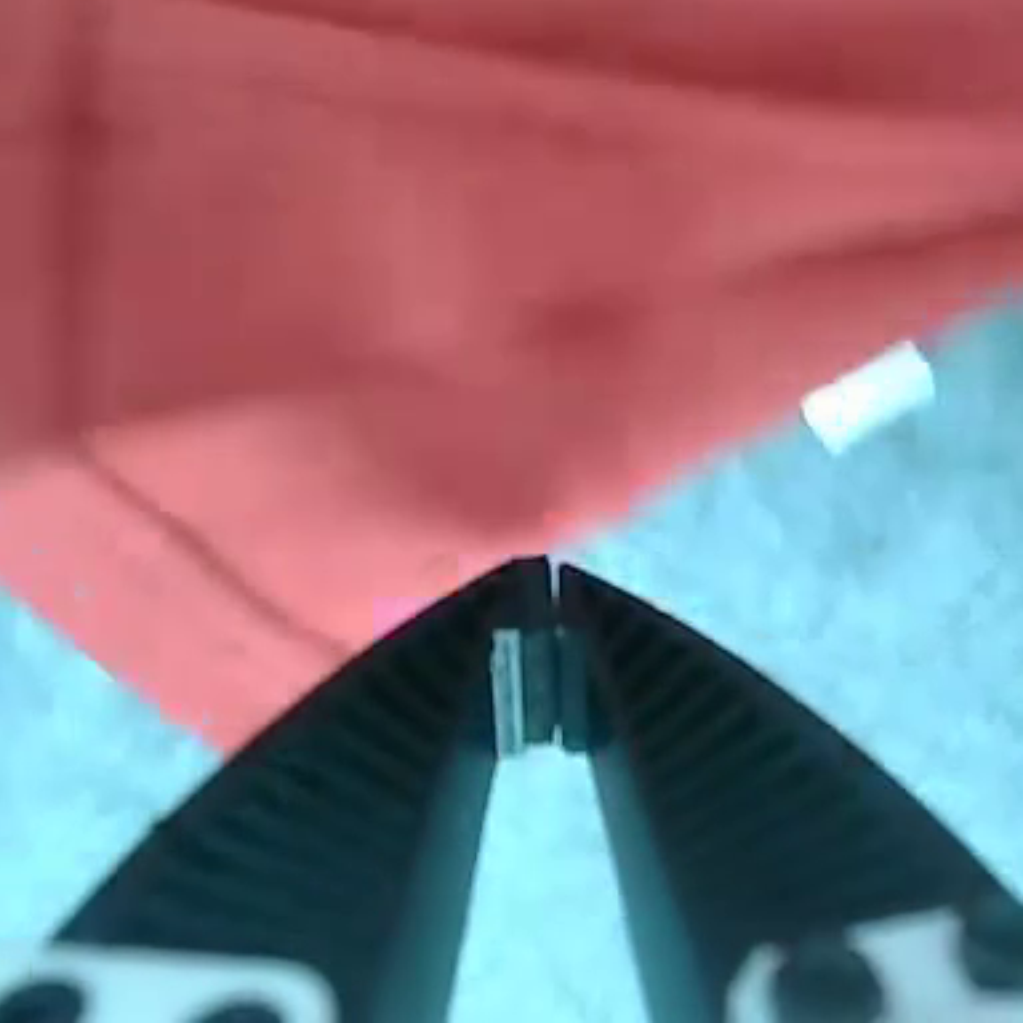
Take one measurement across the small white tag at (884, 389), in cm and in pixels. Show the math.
Actual span ≈ 1.6 cm
Endpoints: (814, 429), (928, 365)
Apparent span = sqrt((928 - 814)^2 + (429 - 365)^2) = 131 px
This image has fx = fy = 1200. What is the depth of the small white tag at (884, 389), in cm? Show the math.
Depth = focal length * actual span / apparent span = 1200 * 1.6 / 131 = 14.7 cm
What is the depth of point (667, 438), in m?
0.14
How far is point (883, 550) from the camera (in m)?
0.16
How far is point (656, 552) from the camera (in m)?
0.15
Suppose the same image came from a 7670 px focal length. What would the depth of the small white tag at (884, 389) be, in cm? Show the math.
Depth = focal length * actual span / apparent span = 7670 * 1.6 / 131 = 93.7 cm
